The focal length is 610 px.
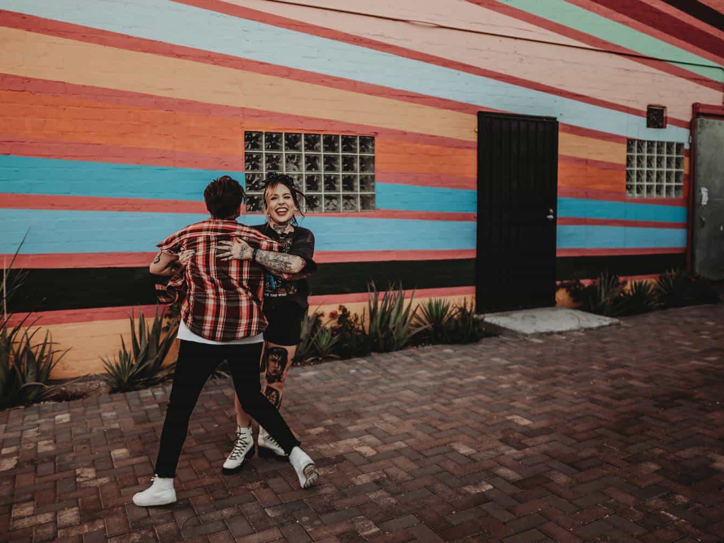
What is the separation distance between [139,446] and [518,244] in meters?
5.58

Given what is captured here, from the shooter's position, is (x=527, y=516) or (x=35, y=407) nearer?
(x=527, y=516)

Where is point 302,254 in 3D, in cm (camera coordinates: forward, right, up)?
(362, -36, 10)

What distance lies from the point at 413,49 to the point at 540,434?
4.79 meters

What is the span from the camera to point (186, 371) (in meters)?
3.31

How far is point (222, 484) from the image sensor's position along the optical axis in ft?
11.9

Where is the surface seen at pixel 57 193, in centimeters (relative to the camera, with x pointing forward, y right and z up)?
(557, -277, 71)

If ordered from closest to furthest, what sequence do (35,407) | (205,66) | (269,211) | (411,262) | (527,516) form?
(527,516)
(269,211)
(35,407)
(205,66)
(411,262)

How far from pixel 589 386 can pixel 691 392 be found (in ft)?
2.70

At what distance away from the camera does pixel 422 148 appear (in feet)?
24.0

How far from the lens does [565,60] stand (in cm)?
829

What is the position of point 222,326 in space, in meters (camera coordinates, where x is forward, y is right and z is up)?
(3.29, -0.75, -0.30)

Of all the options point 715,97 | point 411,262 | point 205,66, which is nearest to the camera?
point 205,66

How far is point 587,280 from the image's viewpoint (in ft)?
28.9

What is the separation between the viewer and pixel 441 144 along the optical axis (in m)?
7.44

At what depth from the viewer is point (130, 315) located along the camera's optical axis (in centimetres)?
593

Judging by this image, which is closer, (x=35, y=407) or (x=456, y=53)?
(x=35, y=407)

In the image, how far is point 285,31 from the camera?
6.42m

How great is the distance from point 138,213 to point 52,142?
3.12ft

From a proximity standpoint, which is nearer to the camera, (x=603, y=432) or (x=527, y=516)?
(x=527, y=516)

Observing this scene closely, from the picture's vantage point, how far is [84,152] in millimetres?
5641

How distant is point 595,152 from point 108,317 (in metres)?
6.83

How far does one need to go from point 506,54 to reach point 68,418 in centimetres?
652
